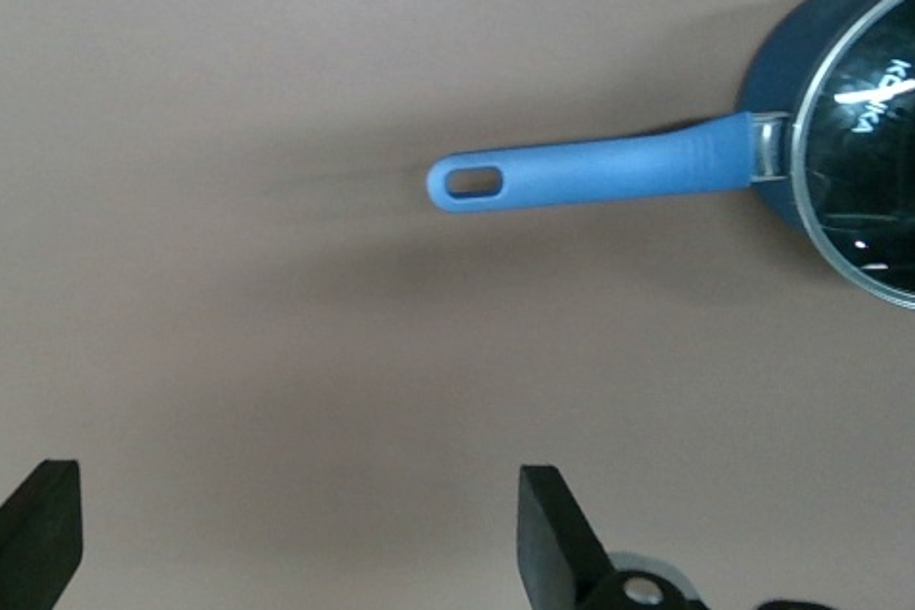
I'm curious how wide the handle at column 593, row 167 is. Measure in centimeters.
That'd be about 3.0 centimeters.
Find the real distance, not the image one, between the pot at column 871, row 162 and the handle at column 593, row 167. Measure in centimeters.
14.4 centimeters or so.
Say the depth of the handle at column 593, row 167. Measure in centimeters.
I'd say 35.5 centimeters.
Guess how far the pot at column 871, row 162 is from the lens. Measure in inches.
I'd say 14.4 inches.
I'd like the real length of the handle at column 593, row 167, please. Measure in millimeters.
176 millimeters or so.
